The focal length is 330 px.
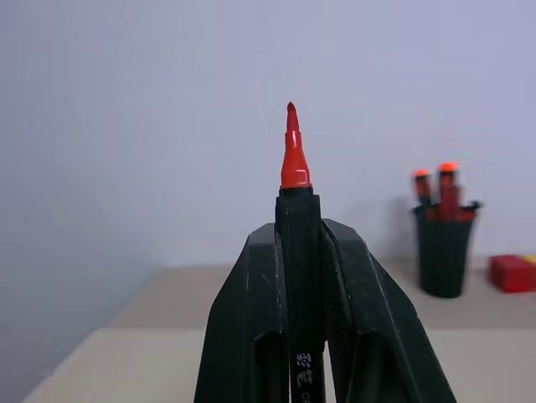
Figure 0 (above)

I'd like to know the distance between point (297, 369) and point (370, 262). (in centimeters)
3.7
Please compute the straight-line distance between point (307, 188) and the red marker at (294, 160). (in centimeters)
1.0
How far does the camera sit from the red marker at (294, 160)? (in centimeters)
9.8
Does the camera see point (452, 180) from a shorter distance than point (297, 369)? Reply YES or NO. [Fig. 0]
NO.
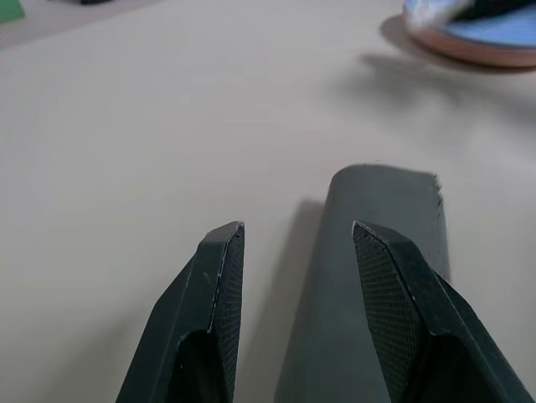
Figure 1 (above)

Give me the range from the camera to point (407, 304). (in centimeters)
6.5
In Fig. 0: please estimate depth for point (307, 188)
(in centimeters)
9.4
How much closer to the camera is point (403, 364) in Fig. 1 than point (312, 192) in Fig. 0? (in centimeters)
2.8
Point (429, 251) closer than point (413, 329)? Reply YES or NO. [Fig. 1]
NO.
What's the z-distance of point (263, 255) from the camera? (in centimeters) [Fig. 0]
7.5
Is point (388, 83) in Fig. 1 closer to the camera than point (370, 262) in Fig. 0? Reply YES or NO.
NO.
